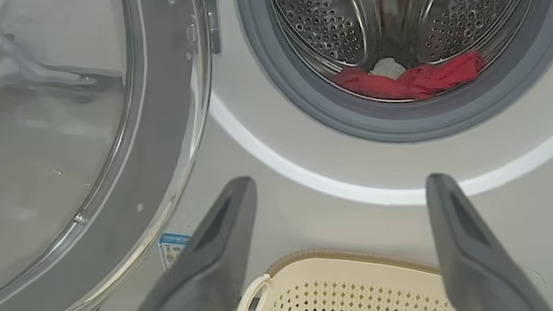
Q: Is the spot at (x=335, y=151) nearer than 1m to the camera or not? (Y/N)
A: Y
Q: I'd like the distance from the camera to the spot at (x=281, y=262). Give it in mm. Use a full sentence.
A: From the lens, the spot at (x=281, y=262) is about 555mm away.
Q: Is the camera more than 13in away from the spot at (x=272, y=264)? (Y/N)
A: Y
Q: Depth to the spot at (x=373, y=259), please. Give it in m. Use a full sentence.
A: The range from the camera to the spot at (x=373, y=259) is 0.537m.
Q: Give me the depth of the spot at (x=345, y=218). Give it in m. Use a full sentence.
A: The distance from the camera to the spot at (x=345, y=218) is 0.527m.
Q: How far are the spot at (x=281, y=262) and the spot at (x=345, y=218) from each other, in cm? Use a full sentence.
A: Between the spot at (x=281, y=262) and the spot at (x=345, y=218), the distance is 9.9cm.
